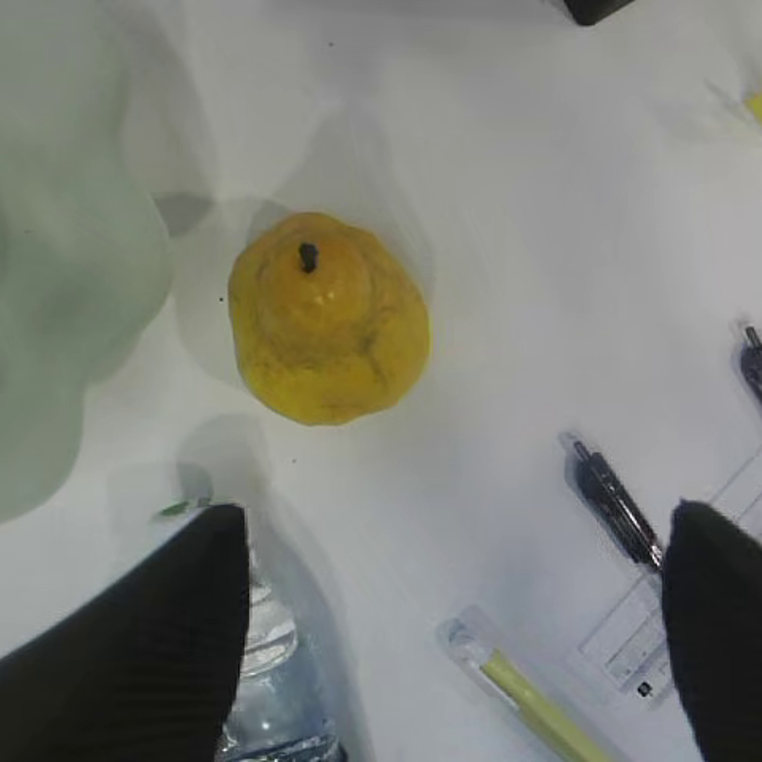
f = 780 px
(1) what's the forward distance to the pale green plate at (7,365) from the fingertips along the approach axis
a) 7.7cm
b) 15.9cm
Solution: b)
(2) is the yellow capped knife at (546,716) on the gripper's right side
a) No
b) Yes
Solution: b)
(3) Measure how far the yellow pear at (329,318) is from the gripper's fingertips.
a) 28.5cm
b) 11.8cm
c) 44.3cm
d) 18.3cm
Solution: b)
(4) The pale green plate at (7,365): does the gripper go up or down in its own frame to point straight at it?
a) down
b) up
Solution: a)
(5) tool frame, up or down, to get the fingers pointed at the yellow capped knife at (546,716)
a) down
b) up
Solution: a)
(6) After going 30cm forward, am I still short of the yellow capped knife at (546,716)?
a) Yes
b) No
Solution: b)
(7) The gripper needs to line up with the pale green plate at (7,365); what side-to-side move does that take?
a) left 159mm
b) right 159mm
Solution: a)
